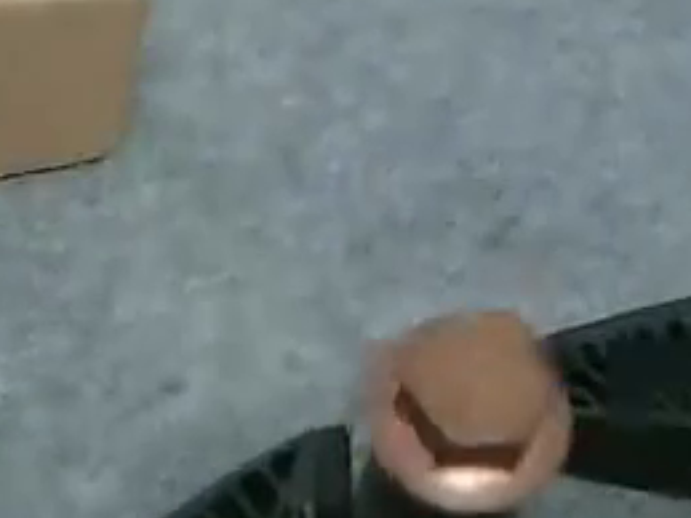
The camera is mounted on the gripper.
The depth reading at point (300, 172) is 42.3 centimetres.
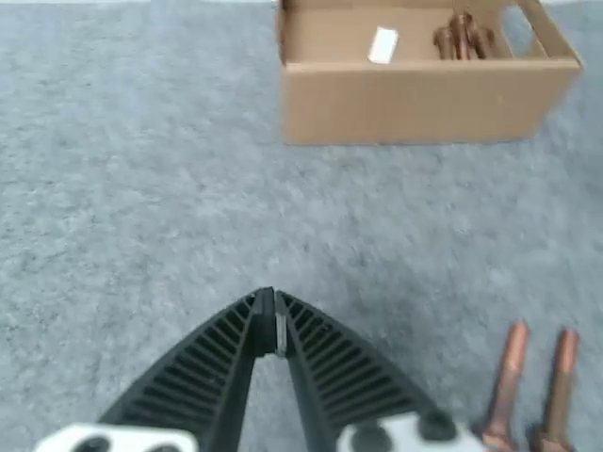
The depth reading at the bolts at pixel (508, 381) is 21.8 centimetres.
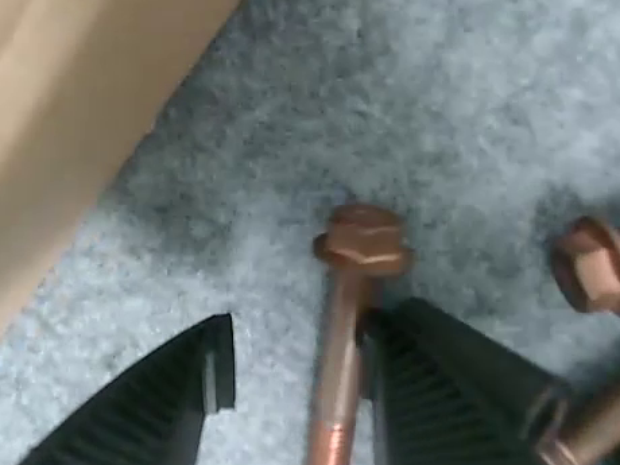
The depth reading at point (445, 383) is 10.4 centimetres.
